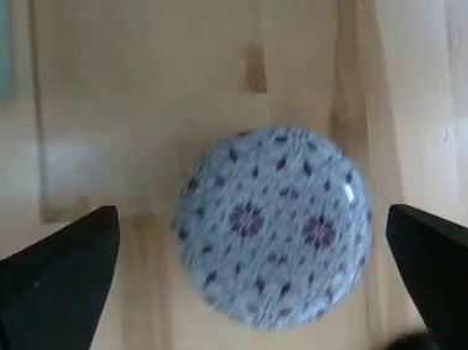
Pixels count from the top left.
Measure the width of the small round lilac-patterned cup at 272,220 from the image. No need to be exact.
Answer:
About 0.06 metres.
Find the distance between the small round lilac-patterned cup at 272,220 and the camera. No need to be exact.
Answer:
About 0.11 metres.
